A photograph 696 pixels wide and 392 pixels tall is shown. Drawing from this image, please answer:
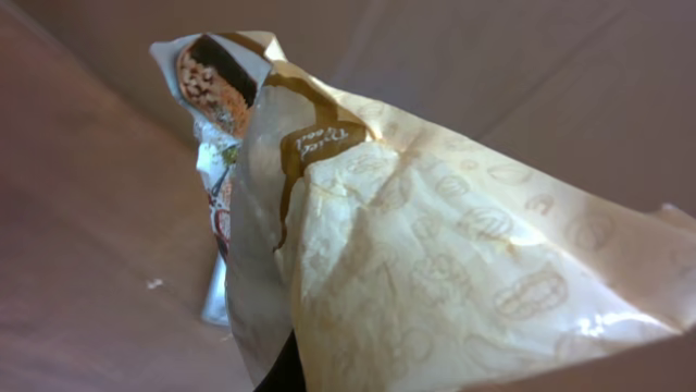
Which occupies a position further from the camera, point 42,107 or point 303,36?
point 42,107

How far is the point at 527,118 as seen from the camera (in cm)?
28.3

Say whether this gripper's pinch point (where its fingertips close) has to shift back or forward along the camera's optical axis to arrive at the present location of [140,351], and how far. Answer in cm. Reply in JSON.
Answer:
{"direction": "back", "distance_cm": 2.3}

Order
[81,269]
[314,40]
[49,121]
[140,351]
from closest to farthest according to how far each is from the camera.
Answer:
[140,351]
[314,40]
[81,269]
[49,121]

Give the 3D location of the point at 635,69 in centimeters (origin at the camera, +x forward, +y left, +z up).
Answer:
(23.6, -19.6, 8.4)

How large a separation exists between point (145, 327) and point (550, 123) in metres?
0.41

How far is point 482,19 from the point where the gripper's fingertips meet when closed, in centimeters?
25.1

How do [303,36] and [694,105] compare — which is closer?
[694,105]

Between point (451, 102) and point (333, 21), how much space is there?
12.5 cm

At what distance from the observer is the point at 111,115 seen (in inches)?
18.04

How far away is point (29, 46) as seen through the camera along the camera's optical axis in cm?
46.8

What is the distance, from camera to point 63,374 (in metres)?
0.30

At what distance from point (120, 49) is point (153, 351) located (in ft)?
1.61

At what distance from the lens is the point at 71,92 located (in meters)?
0.45

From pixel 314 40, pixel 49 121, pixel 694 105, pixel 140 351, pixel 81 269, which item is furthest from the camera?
pixel 49 121

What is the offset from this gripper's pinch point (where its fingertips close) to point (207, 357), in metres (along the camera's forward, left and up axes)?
(0.254, 0.137, -0.127)

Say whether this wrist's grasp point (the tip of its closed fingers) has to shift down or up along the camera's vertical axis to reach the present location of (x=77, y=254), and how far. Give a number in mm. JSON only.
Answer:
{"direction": "down", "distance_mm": 26}

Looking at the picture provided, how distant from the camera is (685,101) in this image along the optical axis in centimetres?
23.5

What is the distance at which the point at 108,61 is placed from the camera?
1.535ft

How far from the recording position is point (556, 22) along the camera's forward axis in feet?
0.78

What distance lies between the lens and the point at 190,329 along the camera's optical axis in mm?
357

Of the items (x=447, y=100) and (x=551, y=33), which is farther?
(x=447, y=100)

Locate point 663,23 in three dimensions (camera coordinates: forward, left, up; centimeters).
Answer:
(21.7, -19.8, 10.6)

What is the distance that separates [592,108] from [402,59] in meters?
0.15

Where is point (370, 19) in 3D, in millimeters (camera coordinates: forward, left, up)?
(291, -21, 145)

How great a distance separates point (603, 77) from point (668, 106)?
0.151ft

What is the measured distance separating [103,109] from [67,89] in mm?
50
